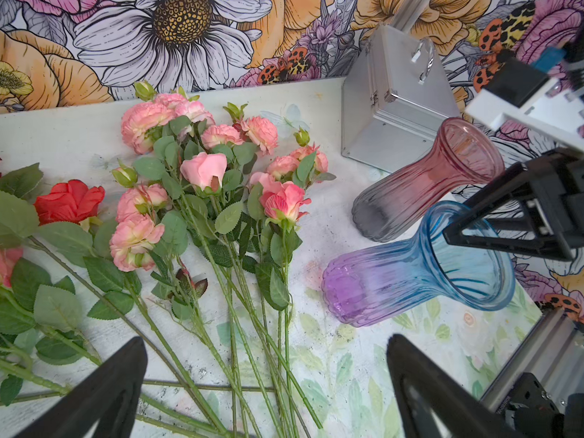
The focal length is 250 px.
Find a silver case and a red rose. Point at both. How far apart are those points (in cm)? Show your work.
Silver case: at (395, 110), depth ≈ 45.2 cm
Red rose: at (72, 201), depth ≈ 31.5 cm
Gap across the image ≈ 51.2 cm
Depth gap = 45.2 - 31.5 = 13.7 cm
Distance = √(gap across the image² + depth gap²) = √(51.2² + 13.7²) = 53.0 cm
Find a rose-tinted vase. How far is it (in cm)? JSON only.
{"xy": [444, 174], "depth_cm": 32.7}
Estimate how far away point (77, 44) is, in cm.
37.8
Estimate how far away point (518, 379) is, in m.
0.437
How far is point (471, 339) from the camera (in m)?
0.449
